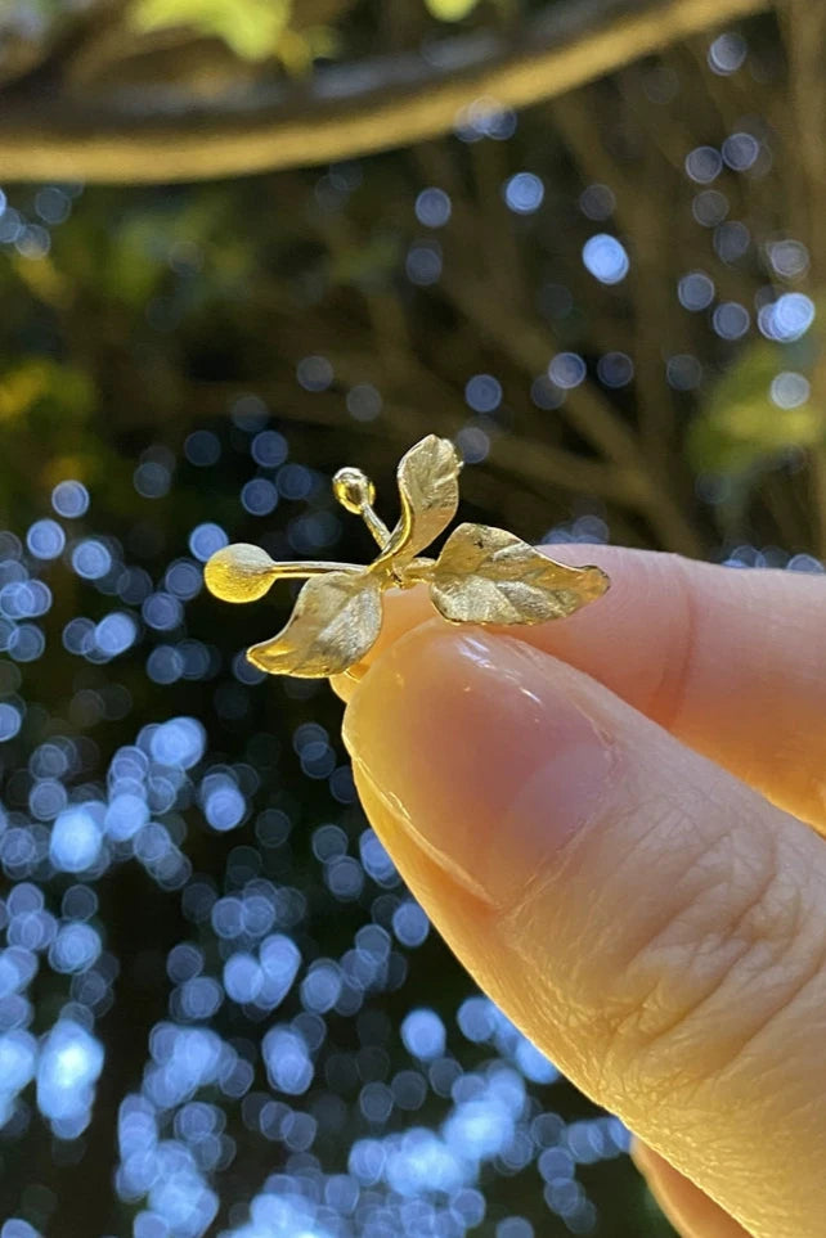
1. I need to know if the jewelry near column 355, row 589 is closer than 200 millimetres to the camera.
yep
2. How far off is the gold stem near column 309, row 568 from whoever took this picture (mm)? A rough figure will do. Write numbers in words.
one hundred eleven millimetres
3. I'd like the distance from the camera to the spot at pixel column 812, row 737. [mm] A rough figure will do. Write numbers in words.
one hundred forty-four millimetres
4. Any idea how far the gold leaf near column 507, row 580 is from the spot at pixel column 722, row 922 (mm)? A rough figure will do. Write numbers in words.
twenty-five millimetres
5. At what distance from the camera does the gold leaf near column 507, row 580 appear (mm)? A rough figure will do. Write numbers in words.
one hundred twelve millimetres
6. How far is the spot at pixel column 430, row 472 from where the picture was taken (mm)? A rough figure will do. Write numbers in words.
one hundred thirteen millimetres
